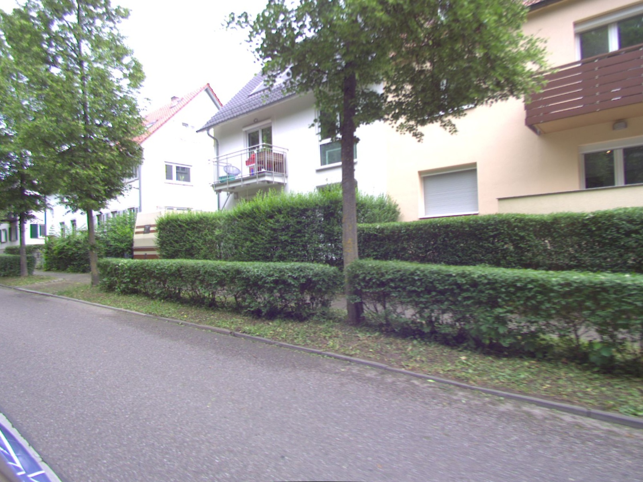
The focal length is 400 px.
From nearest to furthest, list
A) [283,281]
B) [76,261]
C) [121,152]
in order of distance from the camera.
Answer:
1. [283,281]
2. [121,152]
3. [76,261]

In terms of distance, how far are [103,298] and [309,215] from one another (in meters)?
6.01

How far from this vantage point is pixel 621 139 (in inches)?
354

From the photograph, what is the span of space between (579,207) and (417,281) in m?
4.67

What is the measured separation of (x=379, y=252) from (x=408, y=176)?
3.26 meters

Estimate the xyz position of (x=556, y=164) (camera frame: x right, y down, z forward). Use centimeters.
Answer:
(569, -180, 970)

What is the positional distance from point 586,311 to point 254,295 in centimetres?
513

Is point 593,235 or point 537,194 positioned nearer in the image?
point 593,235

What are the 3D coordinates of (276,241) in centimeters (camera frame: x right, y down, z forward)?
(-133, 1, 1174)

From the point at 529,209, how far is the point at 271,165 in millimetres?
10047

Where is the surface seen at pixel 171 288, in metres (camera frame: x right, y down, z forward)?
(-3.55, 1.09, 9.48)

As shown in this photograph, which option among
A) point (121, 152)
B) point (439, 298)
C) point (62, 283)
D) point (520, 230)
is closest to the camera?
point (439, 298)

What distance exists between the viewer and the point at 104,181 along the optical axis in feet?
40.4

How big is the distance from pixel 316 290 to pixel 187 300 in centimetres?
411

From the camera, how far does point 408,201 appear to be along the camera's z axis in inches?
482

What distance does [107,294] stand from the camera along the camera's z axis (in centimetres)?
1140

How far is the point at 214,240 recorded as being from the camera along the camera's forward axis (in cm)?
1368

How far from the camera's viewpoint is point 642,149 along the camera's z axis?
10876 mm

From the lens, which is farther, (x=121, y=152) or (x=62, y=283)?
(x=62, y=283)

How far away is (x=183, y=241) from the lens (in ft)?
49.2

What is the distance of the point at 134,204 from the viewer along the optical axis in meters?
24.3

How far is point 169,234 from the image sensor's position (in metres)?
15.7

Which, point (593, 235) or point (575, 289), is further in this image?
point (593, 235)
